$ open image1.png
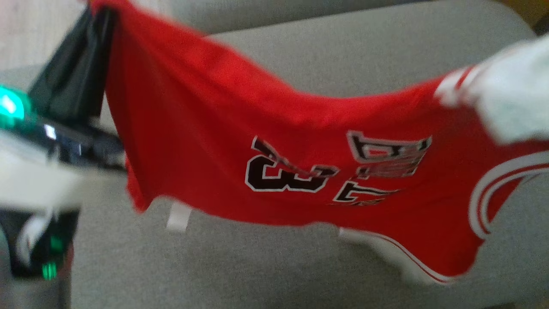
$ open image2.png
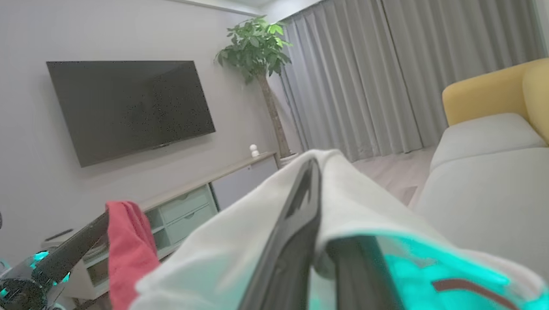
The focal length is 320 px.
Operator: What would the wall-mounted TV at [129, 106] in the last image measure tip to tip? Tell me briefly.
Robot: About 119 cm, I think.
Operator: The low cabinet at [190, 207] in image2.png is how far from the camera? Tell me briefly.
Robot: The low cabinet at [190, 207] in image2.png sits about 242 cm away.
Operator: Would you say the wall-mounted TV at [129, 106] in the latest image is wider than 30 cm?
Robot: yes
